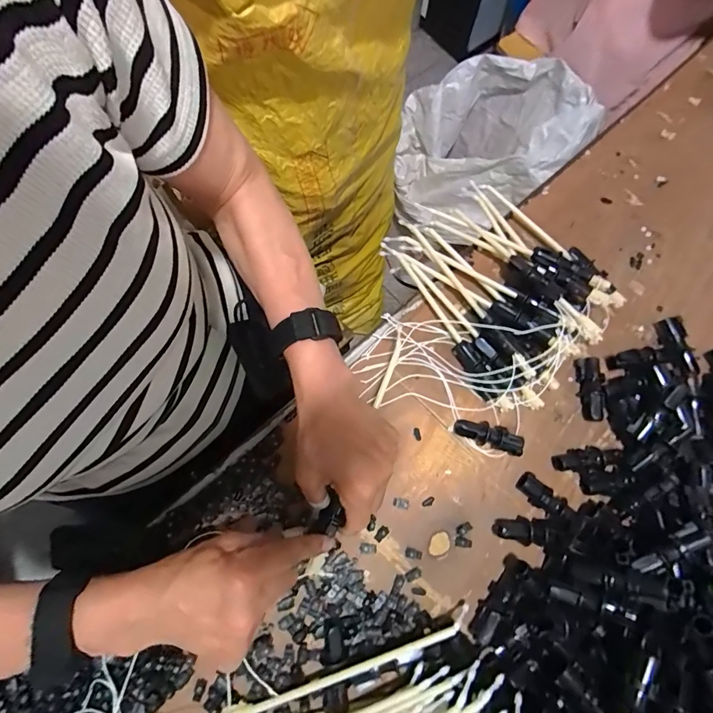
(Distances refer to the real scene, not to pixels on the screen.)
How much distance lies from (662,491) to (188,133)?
1.555 feet

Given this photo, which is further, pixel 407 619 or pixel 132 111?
pixel 407 619

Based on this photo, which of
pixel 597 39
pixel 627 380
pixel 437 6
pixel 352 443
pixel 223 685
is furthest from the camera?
pixel 437 6

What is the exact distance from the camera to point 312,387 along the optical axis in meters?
0.30

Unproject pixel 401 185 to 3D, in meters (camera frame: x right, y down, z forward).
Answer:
(0.102, -0.388, 0.902)

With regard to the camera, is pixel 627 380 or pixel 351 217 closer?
pixel 627 380

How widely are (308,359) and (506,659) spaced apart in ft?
1.02

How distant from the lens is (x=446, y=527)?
387 mm

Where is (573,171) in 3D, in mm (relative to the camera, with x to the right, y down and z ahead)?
(276, -235, 505)

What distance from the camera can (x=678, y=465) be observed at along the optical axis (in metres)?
0.39

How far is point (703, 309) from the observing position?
46.6 centimetres

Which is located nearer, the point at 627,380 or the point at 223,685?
the point at 223,685

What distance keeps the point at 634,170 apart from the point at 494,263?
23.4 centimetres

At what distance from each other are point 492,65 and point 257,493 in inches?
34.02

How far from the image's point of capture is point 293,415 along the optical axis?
0.40 m

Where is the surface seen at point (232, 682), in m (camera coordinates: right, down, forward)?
(-0.105, 0.278, 0.339)

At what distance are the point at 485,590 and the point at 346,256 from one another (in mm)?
654

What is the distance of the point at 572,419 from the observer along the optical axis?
421 millimetres

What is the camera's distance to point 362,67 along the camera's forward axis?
1.481ft

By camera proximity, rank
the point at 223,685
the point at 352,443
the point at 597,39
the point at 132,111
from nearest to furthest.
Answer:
the point at 132,111
the point at 352,443
the point at 223,685
the point at 597,39

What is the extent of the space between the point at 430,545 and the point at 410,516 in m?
0.03

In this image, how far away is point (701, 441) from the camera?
1.339ft

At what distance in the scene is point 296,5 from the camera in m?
0.33
